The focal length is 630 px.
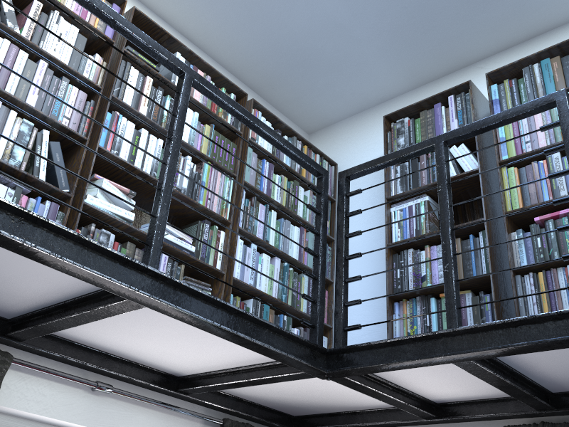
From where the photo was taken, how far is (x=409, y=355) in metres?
2.29

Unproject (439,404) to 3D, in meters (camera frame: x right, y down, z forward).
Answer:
(0.73, 0.90, 3.05)

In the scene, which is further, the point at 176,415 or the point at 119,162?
the point at 176,415

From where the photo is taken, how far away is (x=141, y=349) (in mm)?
2653

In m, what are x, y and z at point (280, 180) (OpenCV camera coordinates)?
(-0.02, -0.20, 3.76)

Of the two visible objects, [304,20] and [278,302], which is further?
[304,20]

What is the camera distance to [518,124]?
318 cm

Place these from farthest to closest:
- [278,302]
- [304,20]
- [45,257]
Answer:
[304,20], [278,302], [45,257]

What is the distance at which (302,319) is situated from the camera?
249 centimetres

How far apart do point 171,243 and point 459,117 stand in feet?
5.59

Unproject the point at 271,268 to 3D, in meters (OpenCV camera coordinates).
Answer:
(-0.07, 0.30, 3.47)

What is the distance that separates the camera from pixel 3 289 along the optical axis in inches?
84.1

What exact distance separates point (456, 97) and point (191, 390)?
210 centimetres

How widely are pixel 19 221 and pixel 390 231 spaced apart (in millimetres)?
2211

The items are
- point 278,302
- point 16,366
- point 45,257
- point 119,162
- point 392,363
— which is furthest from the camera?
point 278,302

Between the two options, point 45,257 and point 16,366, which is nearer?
point 45,257

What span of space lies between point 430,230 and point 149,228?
1751 mm

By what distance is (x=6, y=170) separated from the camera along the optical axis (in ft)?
7.85

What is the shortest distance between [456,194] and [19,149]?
2.20m

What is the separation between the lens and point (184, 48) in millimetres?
3375

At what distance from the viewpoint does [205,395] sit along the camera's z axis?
10.3 ft

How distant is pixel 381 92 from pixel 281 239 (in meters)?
1.30

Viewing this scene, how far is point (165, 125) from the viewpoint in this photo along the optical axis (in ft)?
10.2
